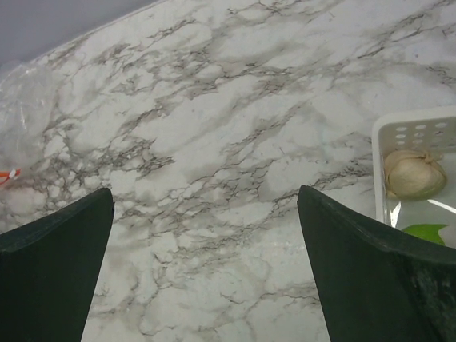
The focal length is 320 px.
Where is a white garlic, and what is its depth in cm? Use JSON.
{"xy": [413, 175], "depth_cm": 28.1}
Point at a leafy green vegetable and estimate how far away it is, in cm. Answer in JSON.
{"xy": [424, 231], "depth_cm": 25.5}
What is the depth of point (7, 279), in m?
0.07
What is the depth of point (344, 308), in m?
0.10
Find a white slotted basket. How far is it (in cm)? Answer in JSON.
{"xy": [436, 129], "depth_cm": 26.7}
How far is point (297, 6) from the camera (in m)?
0.45
